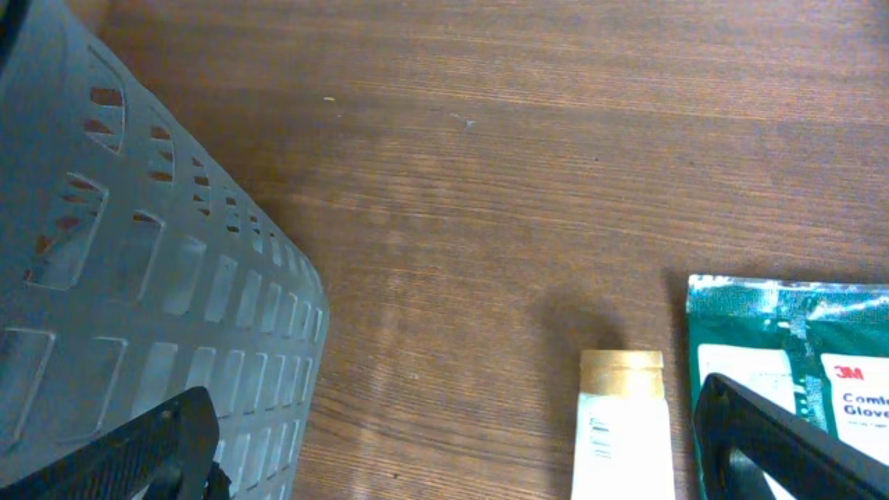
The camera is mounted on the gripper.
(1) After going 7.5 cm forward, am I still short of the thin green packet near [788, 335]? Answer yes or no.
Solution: Yes
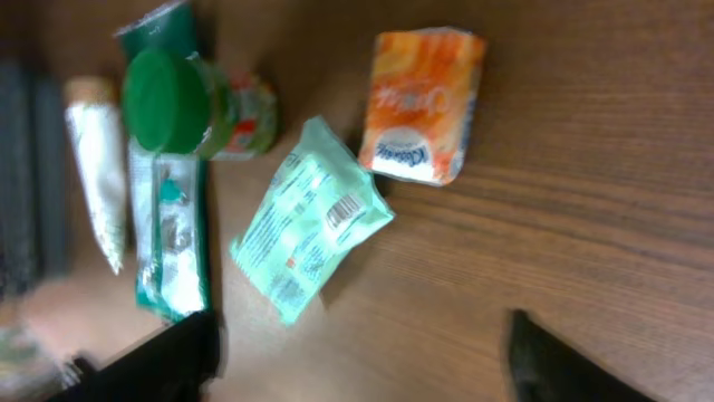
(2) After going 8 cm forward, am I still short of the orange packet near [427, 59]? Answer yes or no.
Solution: Yes
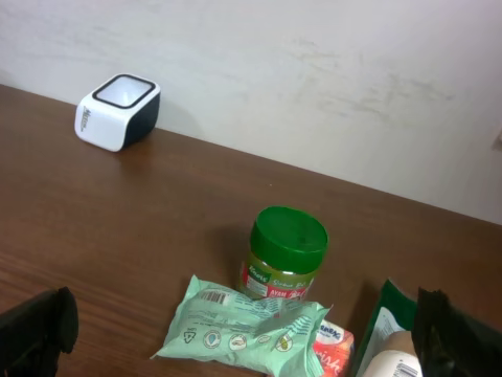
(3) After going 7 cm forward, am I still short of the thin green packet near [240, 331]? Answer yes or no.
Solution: Yes
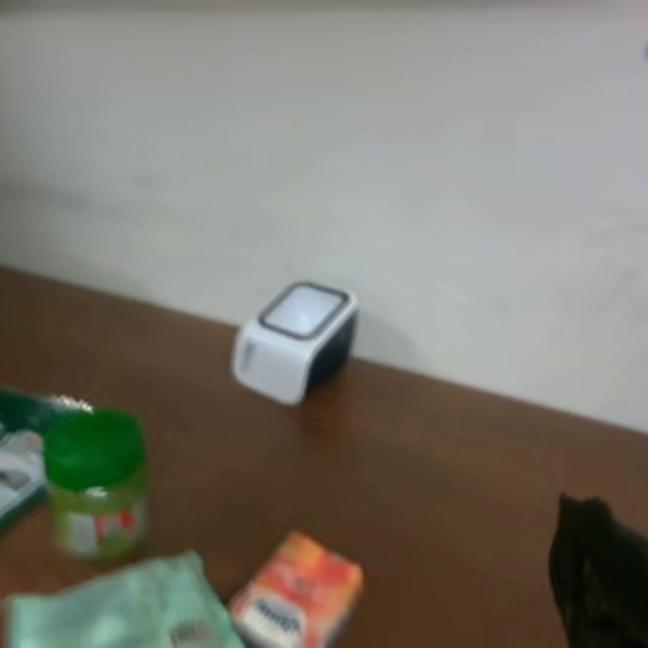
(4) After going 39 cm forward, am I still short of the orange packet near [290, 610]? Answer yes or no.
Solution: No
